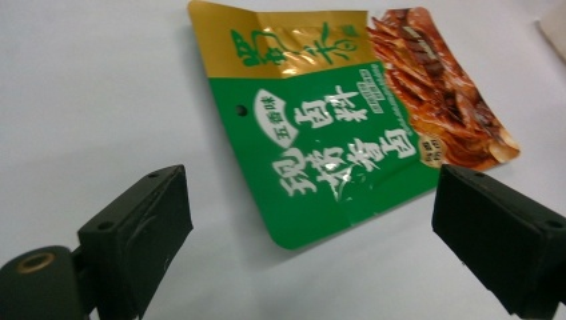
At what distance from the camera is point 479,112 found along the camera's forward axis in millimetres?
227

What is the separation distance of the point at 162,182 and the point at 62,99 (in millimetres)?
108

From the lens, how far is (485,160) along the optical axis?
21.2 cm

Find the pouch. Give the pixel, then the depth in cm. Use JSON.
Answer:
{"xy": [327, 126], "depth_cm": 17.9}

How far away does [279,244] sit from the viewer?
13.6 cm

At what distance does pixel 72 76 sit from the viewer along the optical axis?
0.151m

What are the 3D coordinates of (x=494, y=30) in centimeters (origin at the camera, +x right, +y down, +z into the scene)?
(23.1, -14.2, 31.3)

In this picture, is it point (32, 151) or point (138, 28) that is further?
point (138, 28)

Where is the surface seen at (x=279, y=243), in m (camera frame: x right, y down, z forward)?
(-0.002, 0.039, 0.137)

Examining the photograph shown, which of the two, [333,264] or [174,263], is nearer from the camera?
[174,263]

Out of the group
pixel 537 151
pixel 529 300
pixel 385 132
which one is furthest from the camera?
pixel 537 151

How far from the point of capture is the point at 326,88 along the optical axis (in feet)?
0.626

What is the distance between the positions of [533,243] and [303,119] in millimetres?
130

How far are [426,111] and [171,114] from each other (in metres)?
0.173

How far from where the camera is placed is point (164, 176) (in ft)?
0.272

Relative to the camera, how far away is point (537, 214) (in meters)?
0.066

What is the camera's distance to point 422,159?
0.191 m

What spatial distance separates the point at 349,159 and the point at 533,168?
185 millimetres
